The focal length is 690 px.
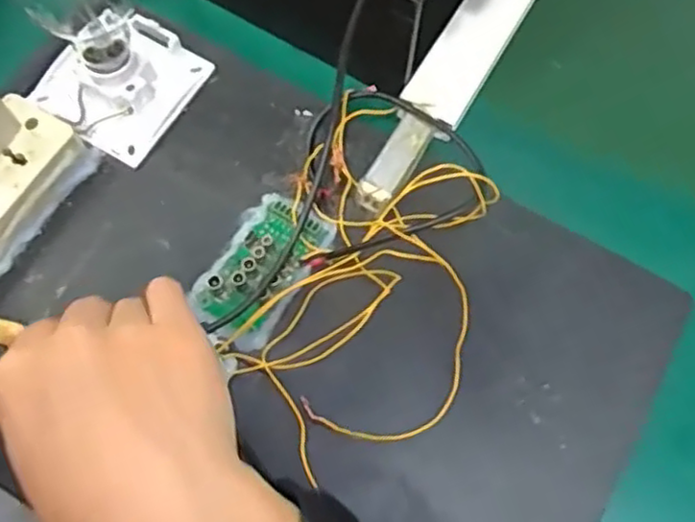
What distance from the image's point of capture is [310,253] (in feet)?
1.351

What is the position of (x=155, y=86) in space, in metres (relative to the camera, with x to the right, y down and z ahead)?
(-0.125, -0.114, 0.453)

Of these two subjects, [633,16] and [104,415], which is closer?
[104,415]

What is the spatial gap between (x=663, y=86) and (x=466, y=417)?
1.707 feet

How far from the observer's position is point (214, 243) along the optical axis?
16.55 inches

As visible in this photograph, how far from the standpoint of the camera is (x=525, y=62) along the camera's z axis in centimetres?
74.3

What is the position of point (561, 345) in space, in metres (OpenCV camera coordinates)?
(0.124, 0.049, 0.402)

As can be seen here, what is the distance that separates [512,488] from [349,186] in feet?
0.637

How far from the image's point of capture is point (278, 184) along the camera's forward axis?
43.2cm

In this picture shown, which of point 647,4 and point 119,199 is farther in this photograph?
point 647,4

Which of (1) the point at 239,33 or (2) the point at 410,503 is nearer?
(2) the point at 410,503

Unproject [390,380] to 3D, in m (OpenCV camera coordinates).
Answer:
(0.025, 0.069, 0.401)

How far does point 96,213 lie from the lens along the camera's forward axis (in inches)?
16.76

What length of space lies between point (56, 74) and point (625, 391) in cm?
39.8

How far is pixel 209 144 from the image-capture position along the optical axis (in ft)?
1.440

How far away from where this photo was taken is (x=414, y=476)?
0.374 meters

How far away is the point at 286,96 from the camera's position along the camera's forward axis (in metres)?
0.454

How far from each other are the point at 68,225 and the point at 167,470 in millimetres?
265

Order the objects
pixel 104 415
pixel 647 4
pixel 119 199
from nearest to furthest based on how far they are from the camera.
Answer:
pixel 104 415
pixel 119 199
pixel 647 4

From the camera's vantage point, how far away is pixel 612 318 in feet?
1.330

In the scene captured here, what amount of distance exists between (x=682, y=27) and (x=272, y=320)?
0.566 meters

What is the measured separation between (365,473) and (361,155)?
192mm

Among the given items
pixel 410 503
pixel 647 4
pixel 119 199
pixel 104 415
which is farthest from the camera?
pixel 647 4
